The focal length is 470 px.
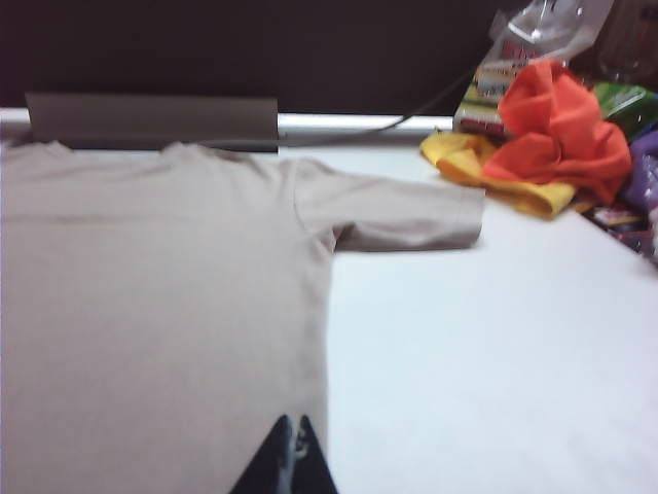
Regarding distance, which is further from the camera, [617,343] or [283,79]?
[283,79]

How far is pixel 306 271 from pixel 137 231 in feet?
0.595

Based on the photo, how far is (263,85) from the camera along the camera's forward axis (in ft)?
2.419

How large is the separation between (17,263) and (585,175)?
623mm

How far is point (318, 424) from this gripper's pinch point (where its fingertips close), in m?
0.200

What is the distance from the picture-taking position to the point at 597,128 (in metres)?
0.589

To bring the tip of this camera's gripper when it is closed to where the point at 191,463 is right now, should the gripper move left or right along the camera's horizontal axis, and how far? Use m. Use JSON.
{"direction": "left", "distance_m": 0.069}

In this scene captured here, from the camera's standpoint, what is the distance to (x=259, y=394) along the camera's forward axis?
30.0 centimetres

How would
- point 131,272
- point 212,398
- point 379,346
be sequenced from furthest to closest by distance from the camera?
1. point 131,272
2. point 379,346
3. point 212,398

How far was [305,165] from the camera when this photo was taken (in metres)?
0.643

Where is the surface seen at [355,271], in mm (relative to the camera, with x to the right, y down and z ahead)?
(19, 24, 430)

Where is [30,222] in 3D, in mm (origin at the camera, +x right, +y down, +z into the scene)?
(-302, -22, 466)

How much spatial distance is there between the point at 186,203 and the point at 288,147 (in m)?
0.241

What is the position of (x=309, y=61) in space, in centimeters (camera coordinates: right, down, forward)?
(-3.9, -28.4, 72.4)

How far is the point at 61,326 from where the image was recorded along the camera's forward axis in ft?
1.129

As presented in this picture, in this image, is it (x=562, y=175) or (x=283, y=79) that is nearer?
(x=562, y=175)

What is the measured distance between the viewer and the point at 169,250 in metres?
0.439

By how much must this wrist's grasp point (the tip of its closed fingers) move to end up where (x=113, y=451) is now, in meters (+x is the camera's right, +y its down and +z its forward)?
(-0.114, 0.077, 0.165)

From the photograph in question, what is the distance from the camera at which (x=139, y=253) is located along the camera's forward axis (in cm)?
43.3

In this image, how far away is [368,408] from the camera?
0.295m

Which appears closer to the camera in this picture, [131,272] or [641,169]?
[131,272]

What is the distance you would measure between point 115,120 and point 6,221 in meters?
0.300

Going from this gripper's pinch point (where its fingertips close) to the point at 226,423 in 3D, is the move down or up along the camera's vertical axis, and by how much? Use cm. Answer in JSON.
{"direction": "down", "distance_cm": 6.9}

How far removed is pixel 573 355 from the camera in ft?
1.146

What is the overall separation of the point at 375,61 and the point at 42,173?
0.495 meters

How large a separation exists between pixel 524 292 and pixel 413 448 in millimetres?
203

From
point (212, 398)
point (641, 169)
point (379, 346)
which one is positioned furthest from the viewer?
point (641, 169)
